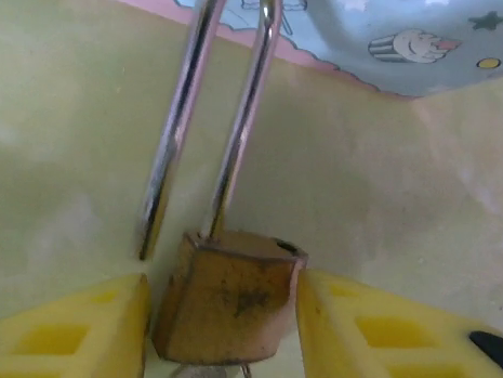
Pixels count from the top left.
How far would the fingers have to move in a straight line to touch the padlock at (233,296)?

4 millimeters.

